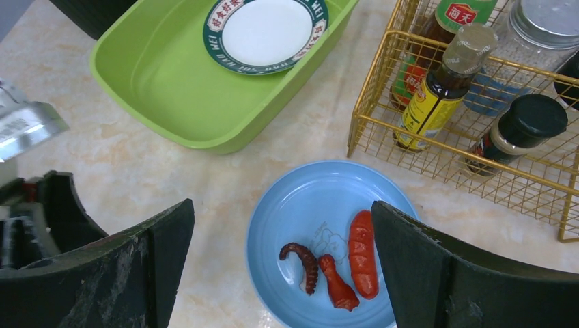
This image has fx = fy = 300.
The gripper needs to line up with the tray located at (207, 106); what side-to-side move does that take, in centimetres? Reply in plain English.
That's 11.9cm to the left.
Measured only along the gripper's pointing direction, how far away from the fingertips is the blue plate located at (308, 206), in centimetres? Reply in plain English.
Estimated 11.9cm.
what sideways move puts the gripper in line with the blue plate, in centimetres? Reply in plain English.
2.7cm to the right or so.
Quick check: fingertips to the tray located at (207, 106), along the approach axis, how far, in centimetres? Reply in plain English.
27.6cm.
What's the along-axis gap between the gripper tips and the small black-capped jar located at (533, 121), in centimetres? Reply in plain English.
Something like 9.6cm.
